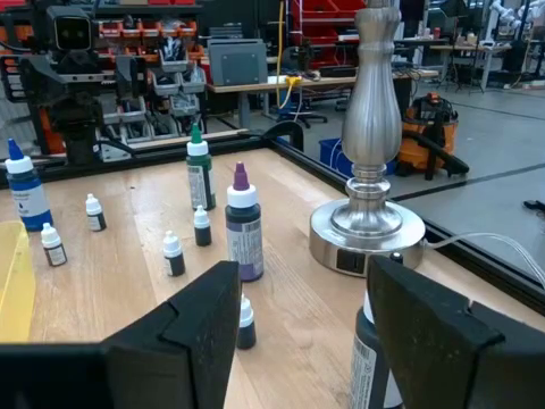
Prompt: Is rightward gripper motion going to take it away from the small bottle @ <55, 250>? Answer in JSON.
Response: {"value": true}

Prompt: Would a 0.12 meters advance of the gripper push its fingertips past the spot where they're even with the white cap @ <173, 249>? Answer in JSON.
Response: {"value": false}

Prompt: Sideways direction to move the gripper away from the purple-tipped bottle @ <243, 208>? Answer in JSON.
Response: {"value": "right"}

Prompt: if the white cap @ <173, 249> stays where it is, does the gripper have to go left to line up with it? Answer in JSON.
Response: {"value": true}

